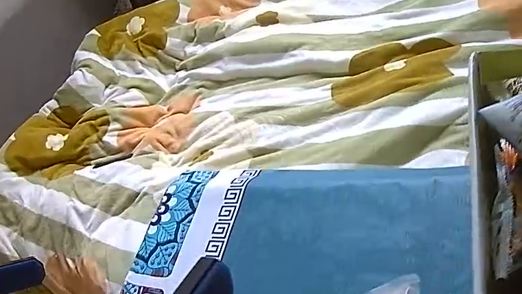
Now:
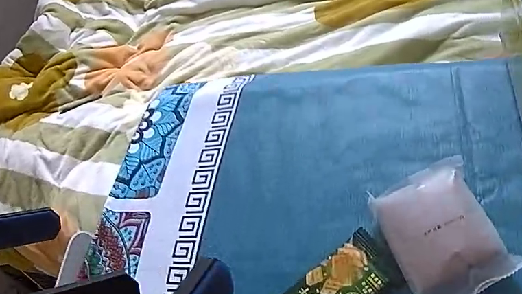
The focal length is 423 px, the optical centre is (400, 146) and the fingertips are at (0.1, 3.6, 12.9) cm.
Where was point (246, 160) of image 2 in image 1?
[245, 255]
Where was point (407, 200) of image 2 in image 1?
out of view
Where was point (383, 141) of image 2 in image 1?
[360, 247]
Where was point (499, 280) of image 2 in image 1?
out of view
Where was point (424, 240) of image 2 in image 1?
out of view
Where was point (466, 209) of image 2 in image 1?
out of view
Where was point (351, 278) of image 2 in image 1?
out of view
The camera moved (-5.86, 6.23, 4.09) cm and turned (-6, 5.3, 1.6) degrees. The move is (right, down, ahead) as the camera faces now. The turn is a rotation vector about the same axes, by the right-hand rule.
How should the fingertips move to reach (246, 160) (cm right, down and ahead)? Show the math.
Match in image 1: (245, 255)
Lens distortion: too large to triangulate
Depth by eye ~ 35.4 cm
Right of the camera ~ -13.5 cm
Down from the camera ~ 1.2 cm
From the fingertips = (right, down, depth) - fingertips = (-13.5, 1.2, 35.4) - (0.1, 3.6, 12.9) = (-13.6, -2.4, 22.5) cm
Between the fingers? no
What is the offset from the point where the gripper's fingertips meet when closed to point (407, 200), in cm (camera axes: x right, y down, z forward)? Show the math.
Match in image 1: out of view, so can't triangulate
Depth by eye ~ 28.1 cm
Right of the camera = (x - centre x) * depth / focal length = (407 - 400) * 28.1 / 423 = 0.5 cm
Down from the camera = (y - centre y) * depth / focal length = (200 - 146) * 28.1 / 423 = 3.6 cm
From the fingertips = (right, down, depth) - fingertips = (0.5, 3.6, 28.1) - (0.1, 3.6, 12.9) = (0.4, 0.0, 15.2) cm
Between the fingers? no
